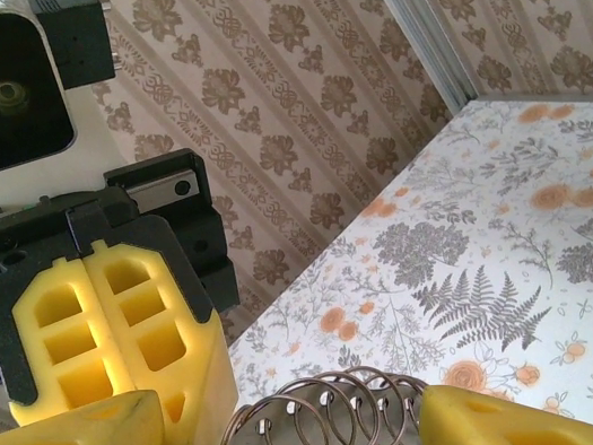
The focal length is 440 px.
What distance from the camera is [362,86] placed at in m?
0.761

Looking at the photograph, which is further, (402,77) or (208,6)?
(402,77)

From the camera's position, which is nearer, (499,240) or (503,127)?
(499,240)

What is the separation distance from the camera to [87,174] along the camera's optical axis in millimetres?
142

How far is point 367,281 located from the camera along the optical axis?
0.612m

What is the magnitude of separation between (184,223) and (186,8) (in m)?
0.571

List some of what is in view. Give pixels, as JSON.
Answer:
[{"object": "rings", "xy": [345, 427]}]

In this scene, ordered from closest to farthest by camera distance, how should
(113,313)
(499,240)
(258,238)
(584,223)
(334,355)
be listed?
1. (113,313)
2. (584,223)
3. (499,240)
4. (334,355)
5. (258,238)

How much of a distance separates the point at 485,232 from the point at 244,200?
376 millimetres

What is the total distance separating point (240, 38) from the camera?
67.1 centimetres

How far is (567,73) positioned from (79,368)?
721mm

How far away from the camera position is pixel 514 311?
438 mm

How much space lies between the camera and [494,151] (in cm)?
63.3

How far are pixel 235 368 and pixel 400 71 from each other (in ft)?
1.871

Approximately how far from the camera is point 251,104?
2.300 ft

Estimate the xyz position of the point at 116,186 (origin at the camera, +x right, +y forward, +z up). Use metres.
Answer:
(-0.058, 0.141, 0.011)

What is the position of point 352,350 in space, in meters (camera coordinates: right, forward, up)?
(0.070, 0.539, -0.158)

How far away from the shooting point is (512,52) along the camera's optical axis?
2.219 feet
